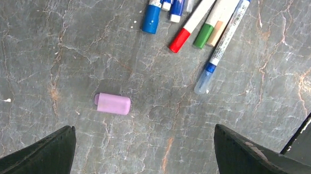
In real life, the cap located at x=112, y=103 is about five centimetres long.
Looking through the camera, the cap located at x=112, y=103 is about twenty-nine centimetres away.
